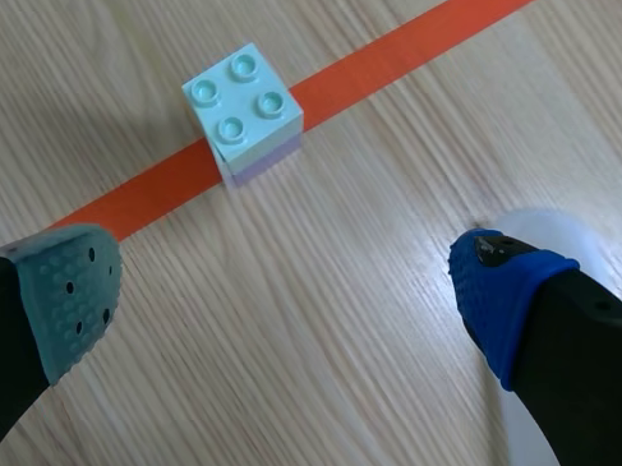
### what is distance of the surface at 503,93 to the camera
approx. 218 millimetres

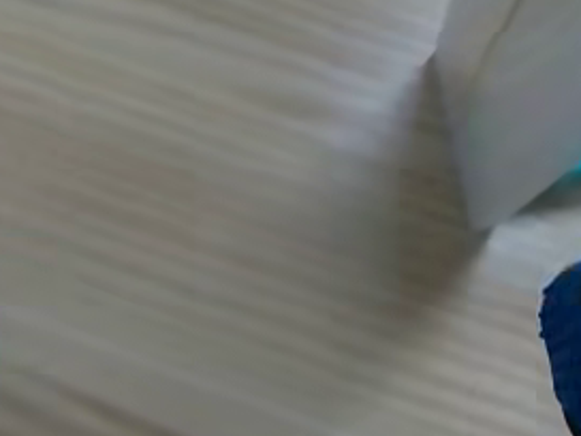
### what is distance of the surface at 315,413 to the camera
approx. 191 millimetres

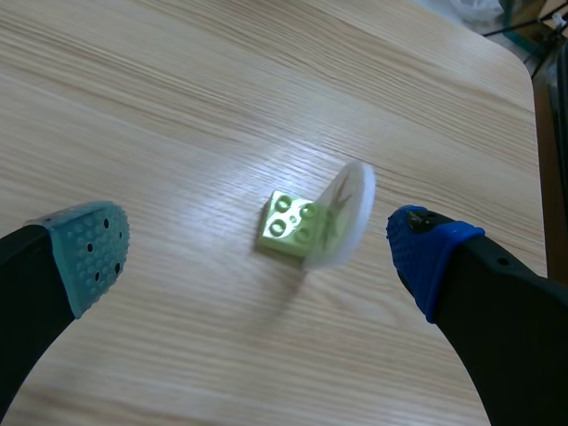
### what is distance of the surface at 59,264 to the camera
approx. 90 millimetres

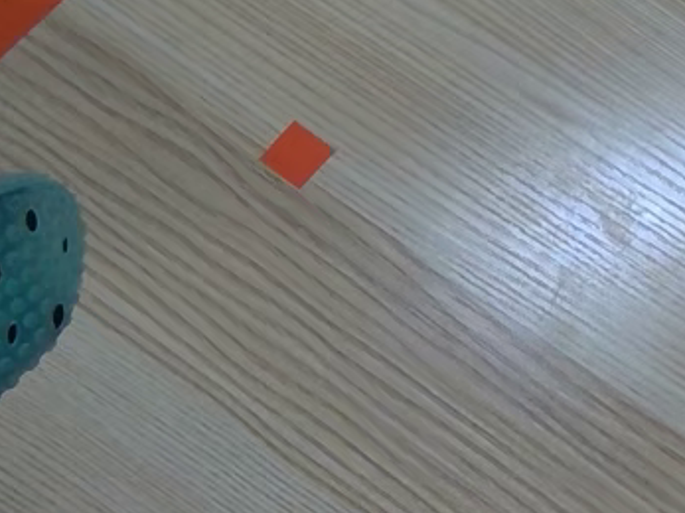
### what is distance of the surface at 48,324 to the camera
approx. 110 millimetres

